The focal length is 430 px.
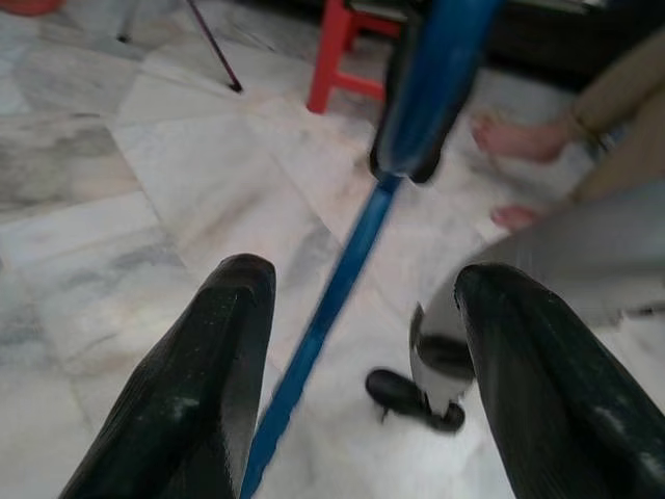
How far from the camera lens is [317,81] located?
44.04 inches

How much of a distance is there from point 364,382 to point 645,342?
2.273ft

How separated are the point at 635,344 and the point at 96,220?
1261 millimetres

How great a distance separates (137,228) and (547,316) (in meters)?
0.993

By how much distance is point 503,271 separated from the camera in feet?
0.281

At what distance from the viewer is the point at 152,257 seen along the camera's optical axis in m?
0.906

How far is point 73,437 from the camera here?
2.357 ft

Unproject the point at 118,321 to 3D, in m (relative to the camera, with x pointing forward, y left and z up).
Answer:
(0.830, 0.432, -0.142)

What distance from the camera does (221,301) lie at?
0.231 ft

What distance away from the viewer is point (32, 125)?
1.052 metres

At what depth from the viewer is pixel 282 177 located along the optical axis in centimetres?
105.7

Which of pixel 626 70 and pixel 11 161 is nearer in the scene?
pixel 626 70

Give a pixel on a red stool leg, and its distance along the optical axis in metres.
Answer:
(330, 57), 1.055 metres

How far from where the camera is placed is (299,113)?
3.889ft

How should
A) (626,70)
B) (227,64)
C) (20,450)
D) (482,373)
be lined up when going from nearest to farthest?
(482,373) → (20,450) → (626,70) → (227,64)

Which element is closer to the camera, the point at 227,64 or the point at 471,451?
the point at 471,451

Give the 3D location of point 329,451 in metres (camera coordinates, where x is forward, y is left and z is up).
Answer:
(0.739, 0.015, -0.354)

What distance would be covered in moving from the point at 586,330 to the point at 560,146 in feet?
3.453
